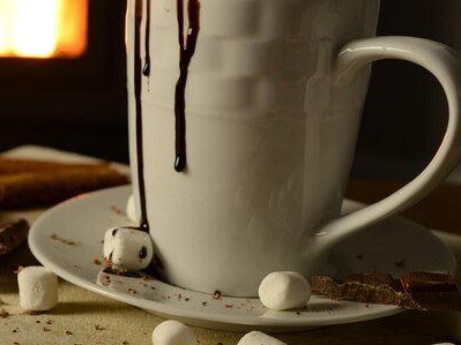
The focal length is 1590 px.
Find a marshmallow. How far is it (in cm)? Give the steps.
Pixel: (284, 291)
Edge pixels: (258, 291), (310, 290)
Span in pixels = √((310 − 258)² + (291 − 290)²) = 52 px
Real span ≈ 1.7 cm
Distance from the camera = focal length × real span / span in pixels = 1590 × 1.7 / 52 = 52.0 cm
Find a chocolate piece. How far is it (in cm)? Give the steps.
Pixel: (393, 290)
Edge pixels: (311, 284), (460, 295)
Span in pixels = √((460 − 311)² + (295 − 284)²) = 149 px
Real span ≈ 4.9 cm
Distance from the camera = focal length × real span / span in pixels = 1590 × 4.9 / 149 = 52.3 cm
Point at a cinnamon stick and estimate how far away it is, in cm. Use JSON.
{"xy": [43, 186], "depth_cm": 67.8}
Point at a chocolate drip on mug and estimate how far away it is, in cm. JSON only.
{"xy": [140, 94], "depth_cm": 55.2}
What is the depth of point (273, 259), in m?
0.55
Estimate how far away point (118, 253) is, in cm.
55.3
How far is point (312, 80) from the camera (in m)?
0.52
